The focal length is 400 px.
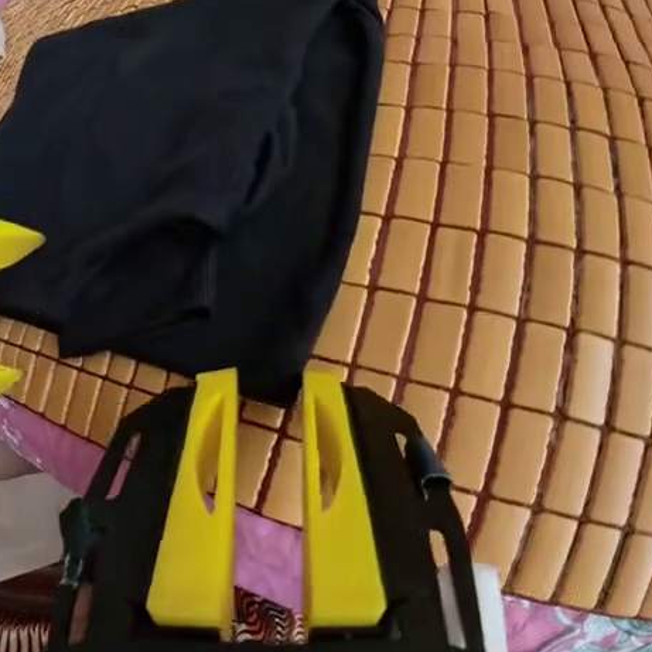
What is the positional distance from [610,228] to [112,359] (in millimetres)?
256

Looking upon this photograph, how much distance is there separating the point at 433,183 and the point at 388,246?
4.0cm

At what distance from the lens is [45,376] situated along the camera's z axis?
0.20 metres

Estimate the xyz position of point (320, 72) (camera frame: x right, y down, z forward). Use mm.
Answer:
(1, -149, 212)

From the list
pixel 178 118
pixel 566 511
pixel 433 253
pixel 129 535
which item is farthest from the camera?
pixel 178 118

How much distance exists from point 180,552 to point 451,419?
11.9 cm

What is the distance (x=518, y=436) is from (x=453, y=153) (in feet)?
0.43

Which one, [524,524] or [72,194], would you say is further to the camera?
[72,194]

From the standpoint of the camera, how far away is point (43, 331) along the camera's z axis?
0.21 m

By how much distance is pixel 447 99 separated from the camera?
7.68 inches

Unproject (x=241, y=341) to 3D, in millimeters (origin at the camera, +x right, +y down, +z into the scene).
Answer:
(-38, 7, 175)

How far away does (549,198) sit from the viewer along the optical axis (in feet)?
0.55

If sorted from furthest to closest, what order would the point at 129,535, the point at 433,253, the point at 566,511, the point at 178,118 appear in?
the point at 178,118 → the point at 433,253 → the point at 566,511 → the point at 129,535

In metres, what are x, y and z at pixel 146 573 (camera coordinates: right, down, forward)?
(-0.030, 0.042, 0.054)

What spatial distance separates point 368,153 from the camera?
19.1cm

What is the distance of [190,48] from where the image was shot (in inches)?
9.49

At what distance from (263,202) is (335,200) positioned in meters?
0.04

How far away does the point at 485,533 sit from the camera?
0.14 metres

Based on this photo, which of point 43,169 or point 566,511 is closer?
point 566,511

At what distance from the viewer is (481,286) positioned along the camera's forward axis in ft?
0.54

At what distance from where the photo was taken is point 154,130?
0.739 ft

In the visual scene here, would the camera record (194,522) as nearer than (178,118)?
Yes

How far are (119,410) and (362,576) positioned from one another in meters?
0.17
